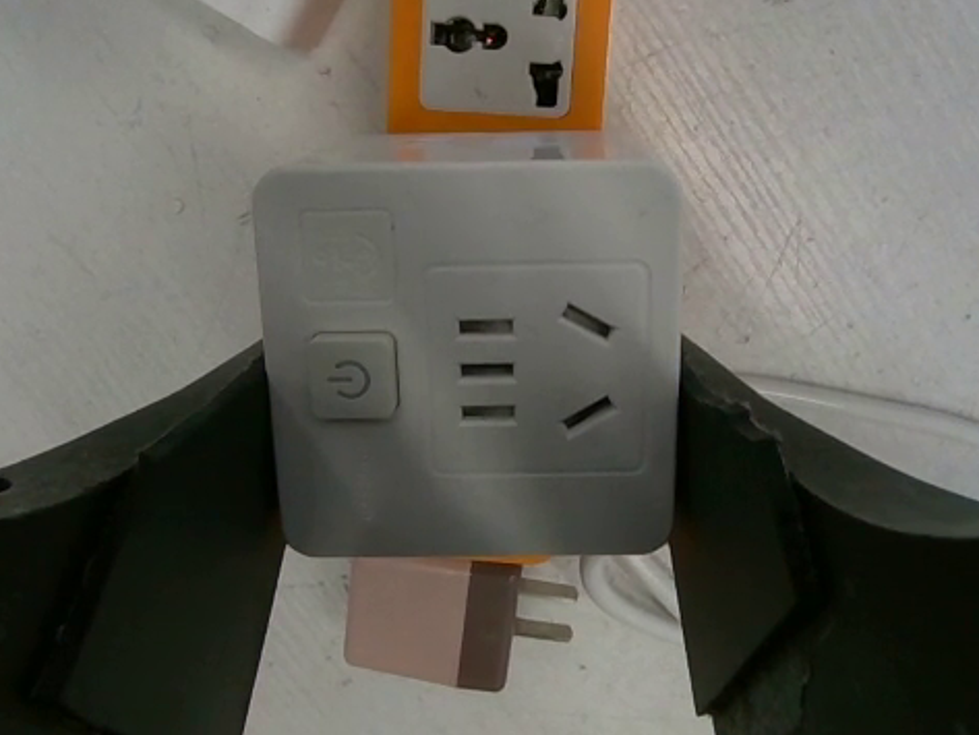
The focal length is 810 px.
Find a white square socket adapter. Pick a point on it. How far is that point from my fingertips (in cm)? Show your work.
Where the fingertips would meet: pixel (483, 346), depth ≈ 14.9 cm
White square socket adapter: pixel (468, 290), depth ≈ 11.2 cm
Ahead = object depth − fingertip depth = 11.2 − 14.9 = -3.7 cm
Right of the fingertips ≈ 0.0 cm
Down from the fingertips ≈ -1.2 cm
Straight-line distance = √(ahead² + right² + down²) = √((-3.7)² + 0.0² + (-1.2)²) = 3.9 cm
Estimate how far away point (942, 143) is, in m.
0.21
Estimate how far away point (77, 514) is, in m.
0.07
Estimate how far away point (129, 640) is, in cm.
7.8
